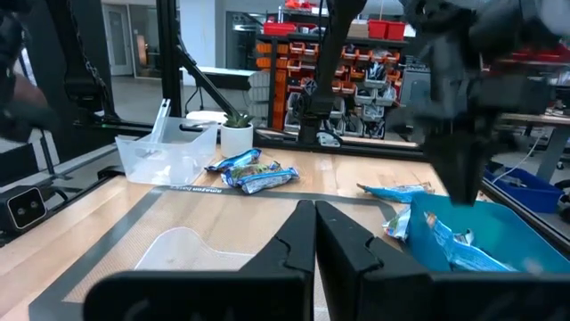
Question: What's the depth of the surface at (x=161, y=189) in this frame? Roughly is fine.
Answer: 515 mm

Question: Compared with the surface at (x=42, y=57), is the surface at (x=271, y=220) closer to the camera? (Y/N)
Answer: Y

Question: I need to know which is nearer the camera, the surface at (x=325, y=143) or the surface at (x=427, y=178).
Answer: The surface at (x=427, y=178)

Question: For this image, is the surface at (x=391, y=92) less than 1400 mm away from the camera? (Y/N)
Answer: N

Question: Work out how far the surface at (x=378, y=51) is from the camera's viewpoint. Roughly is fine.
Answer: 2167 mm

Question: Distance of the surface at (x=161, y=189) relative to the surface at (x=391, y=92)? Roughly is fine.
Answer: 2097 mm

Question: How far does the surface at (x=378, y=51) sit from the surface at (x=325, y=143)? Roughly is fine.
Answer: 1697 mm

